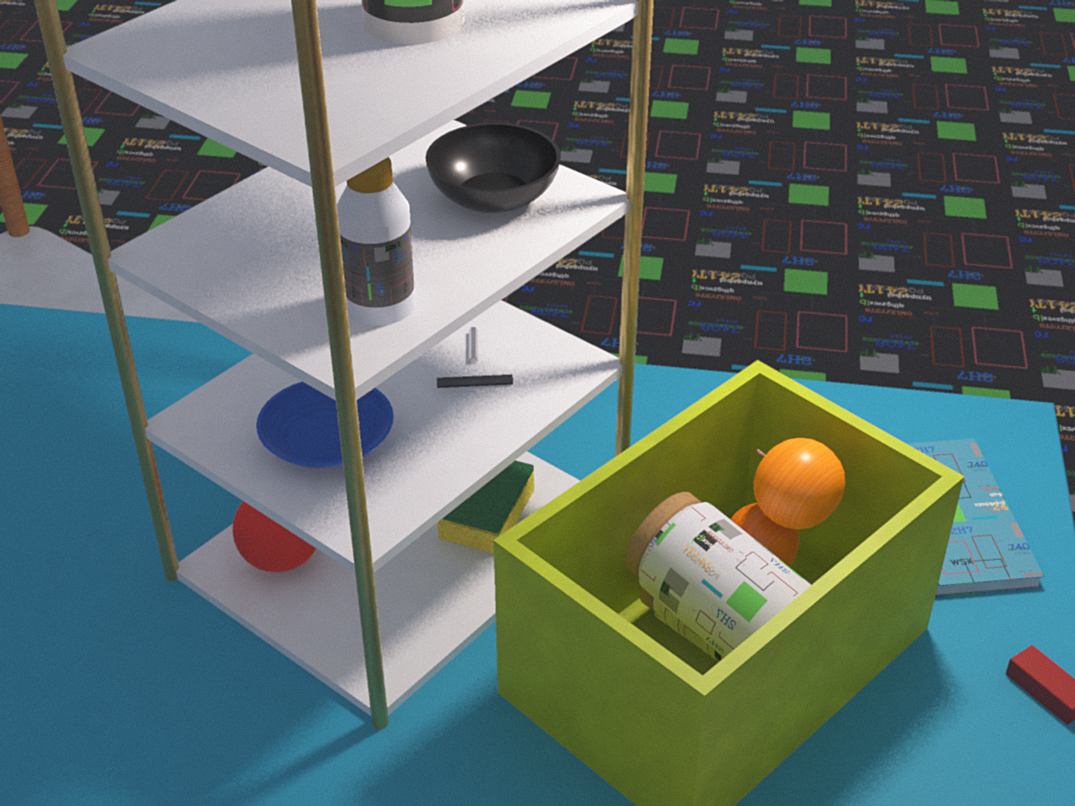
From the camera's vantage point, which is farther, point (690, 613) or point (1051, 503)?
point (1051, 503)

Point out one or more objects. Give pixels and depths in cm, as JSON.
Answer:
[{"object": "bowl", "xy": [313, 425], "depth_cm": 118.2}]

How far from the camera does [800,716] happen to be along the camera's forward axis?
1.13m

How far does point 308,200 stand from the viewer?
1145 millimetres

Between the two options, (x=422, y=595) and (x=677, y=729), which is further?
(x=422, y=595)

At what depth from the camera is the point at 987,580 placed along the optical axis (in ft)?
4.17

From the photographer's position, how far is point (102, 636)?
1.24m

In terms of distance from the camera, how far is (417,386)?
122.6 cm

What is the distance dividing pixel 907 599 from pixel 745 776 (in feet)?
0.65

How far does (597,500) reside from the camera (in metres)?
1.15

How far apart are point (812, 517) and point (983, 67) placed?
251.0 cm

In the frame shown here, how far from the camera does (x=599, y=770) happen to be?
3.716 ft

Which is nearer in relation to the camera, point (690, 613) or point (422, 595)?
point (690, 613)

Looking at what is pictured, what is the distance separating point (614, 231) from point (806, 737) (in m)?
1.80

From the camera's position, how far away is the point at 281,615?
1248 mm

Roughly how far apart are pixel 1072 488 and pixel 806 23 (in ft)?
5.29

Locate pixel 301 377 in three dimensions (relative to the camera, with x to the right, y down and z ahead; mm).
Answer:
(-155, -17, 990)

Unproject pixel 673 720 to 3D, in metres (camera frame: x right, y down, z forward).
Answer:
(0.092, 0.215, 1.023)
